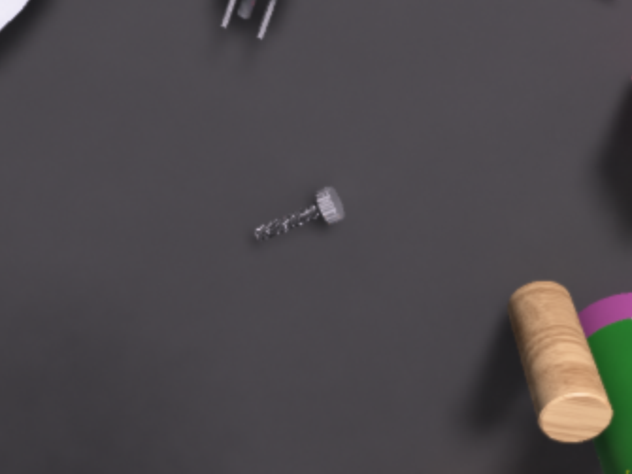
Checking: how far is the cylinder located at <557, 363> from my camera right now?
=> About 374 mm.
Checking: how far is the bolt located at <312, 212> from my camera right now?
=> About 376 mm.
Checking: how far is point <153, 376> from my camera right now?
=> About 444 mm.
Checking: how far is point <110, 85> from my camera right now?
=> About 349 mm.
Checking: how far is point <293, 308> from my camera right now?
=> About 419 mm.
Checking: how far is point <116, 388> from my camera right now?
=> About 448 mm.
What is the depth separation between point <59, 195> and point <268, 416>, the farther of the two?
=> About 83 mm.
